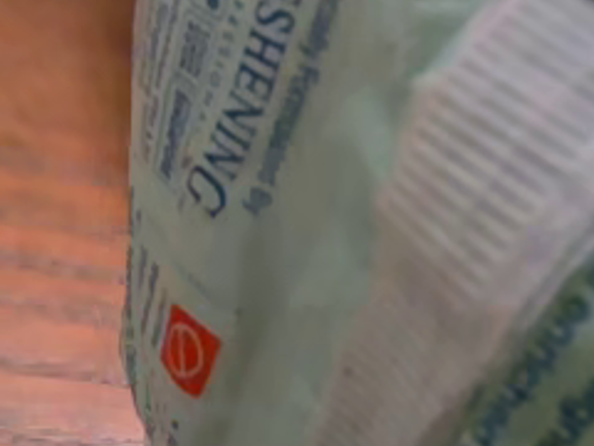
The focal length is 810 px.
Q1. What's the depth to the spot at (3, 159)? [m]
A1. 0.186 meters

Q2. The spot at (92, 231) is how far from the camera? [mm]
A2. 190 millimeters

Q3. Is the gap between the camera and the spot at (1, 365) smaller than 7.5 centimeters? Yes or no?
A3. No

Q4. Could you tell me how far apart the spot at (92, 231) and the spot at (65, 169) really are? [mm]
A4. 16 millimeters

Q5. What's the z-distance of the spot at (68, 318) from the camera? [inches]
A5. 7.5 inches

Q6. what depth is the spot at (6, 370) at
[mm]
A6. 188 millimeters

